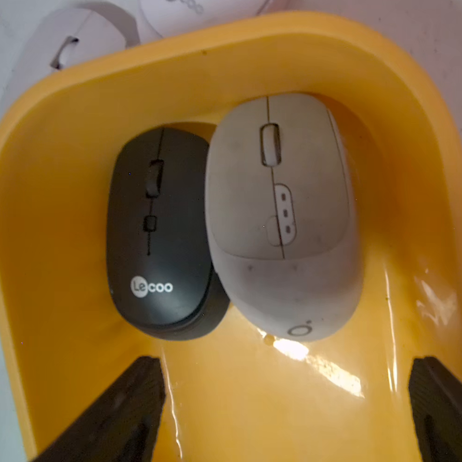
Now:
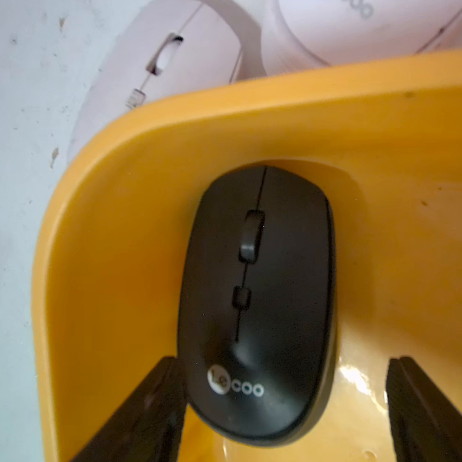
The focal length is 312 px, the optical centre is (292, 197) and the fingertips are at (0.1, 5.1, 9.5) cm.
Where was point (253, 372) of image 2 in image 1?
[163, 275]
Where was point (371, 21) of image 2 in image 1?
[203, 15]
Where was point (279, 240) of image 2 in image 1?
[173, 175]
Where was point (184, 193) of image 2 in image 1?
[101, 156]
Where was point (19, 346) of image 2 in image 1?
out of view
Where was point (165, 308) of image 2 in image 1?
[96, 251]
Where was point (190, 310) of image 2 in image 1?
[114, 246]
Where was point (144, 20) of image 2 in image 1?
[46, 27]
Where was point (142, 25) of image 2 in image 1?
[45, 31]
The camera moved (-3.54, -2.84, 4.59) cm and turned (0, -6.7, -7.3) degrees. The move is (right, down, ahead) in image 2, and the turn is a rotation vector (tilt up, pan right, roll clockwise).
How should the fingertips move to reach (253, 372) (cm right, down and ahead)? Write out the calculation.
In image 1: (163, 275)
Lens distortion: small
Without the rotation = (163, 275) rotated by (0, 6.7, 7.3) degrees = (196, 258)
Parallax in y = 258 - 372 = -114 px
Pixels from centre = 258 - 197 = 61 px
Depth = (focal length × move down - pixels from centre × move ahead) / parallax = (312 × (-2.84) - 61 × 4.59) / (-114) = (-886.08 - 279.99) / (-114) = -1166.07 / (-114) = 10.2 cm
Right of the camera ≈ -1.3 cm
Down from the camera ≈ 5.3 cm
From the fingertips = (right, down, depth) - fingertips = (-1.3, 5.3, 10.2) - (0.1, 5.1, 9.5) = (-1.4, 0.2, 0.7) cm
Is that point where the fingertips would close? maybe
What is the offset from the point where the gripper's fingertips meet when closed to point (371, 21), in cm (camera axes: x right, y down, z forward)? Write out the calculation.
In image 1: (203, 15)
Lens distortion: small
Without the rotation = (203, 15) rotated by (0, 6.7, 7.3) degrees = (264, 12)
Parallax in x = 264 - 371 = -107 px
Pixels from centre = 264 - 292 = -28 px
Depth = (focal length × move right - pixels from centre × move ahead) / parallax = (312 × (-3.54) - (-28) × 4.59) / (-107) = (-1104.48 - (-128.52)) / (-107) = -975.96 / (-107) = 9.1 cm
Right of the camera ≈ 2.3 cm
Down from the camera ≈ -4.8 cm
From the fingertips = (right, down, depth) - fingertips = (2.3, -4.8, 9.1) - (0.1, 5.1, 9.5) = (2.2, -9.9, -0.4) cm
Is that point where the fingertips would close? no
